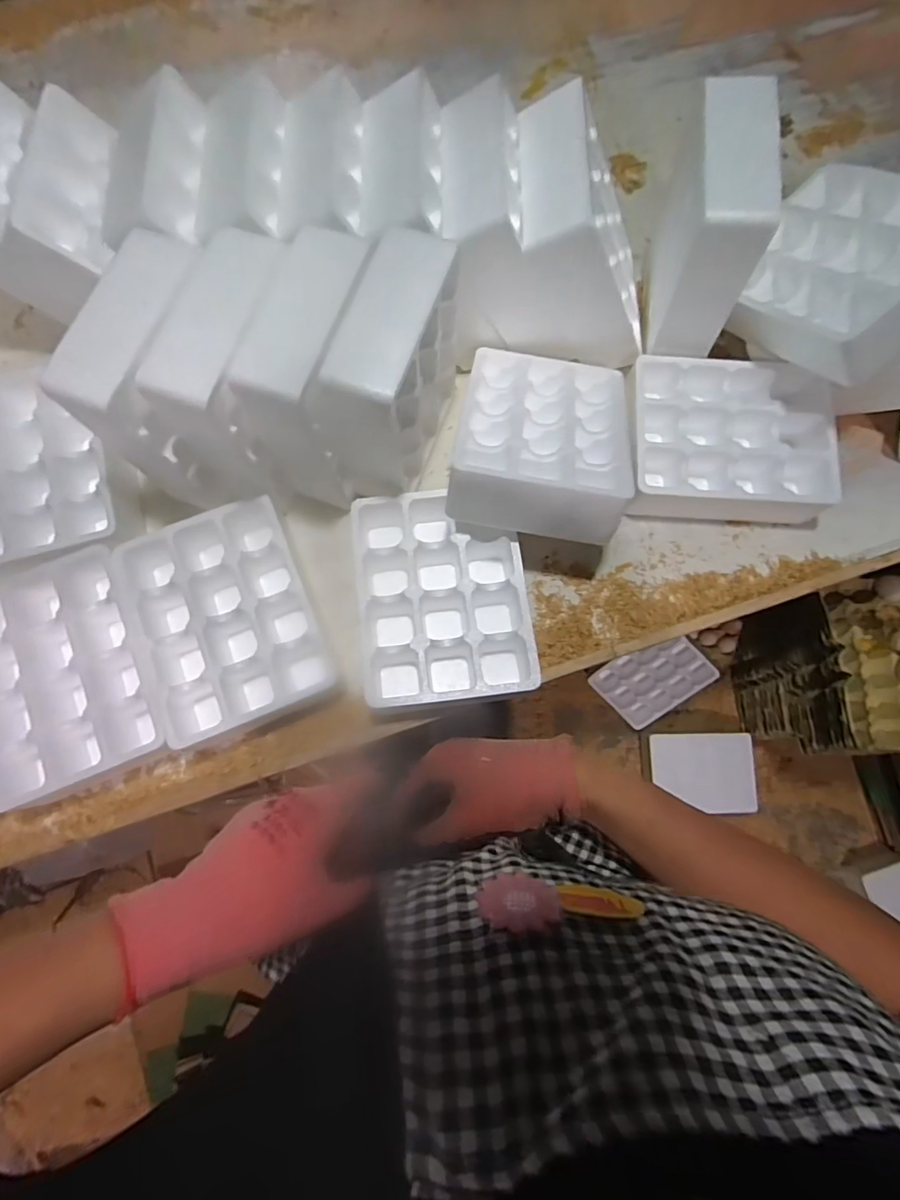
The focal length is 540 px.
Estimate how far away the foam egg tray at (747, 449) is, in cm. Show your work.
Edge pixels: (633, 444), (838, 444)
Actual span ≈ 25.9 cm
Apparent span = 838 − 633 = 205 px
Depth = focal length × actual span / apparent span = 540 × 25.9 / 205 = 68.2 cm
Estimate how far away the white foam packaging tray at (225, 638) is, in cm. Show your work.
Edge pixels: (190, 517), (259, 724)
Actual span ≈ 25.2 cm
Apparent span = √((259 − 190)² + (724 − 517)²) = 218 px
Depth = focal length × actual span / apparent span = 540 × 25.2 / 218 = 62.4 cm
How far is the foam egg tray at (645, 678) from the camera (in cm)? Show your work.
Edge pixels: (610, 706), (697, 648)
Actual span ≈ 25.7 cm
Apparent span = √((697 − 610)² + (706 − 648)²) = 105 px
Depth = focal length × actual span / apparent span = 540 × 25.7 / 105 = 132.2 cm
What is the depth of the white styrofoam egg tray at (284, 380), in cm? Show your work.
Edge pixels: (314, 227), (297, 493)
Actual span ≈ 29.1 cm
Apparent span = √((314 − 297)² + (493 − 227)²) = 267 px
Depth = focal length × actual span / apparent span = 540 × 29.1 / 267 = 58.9 cm
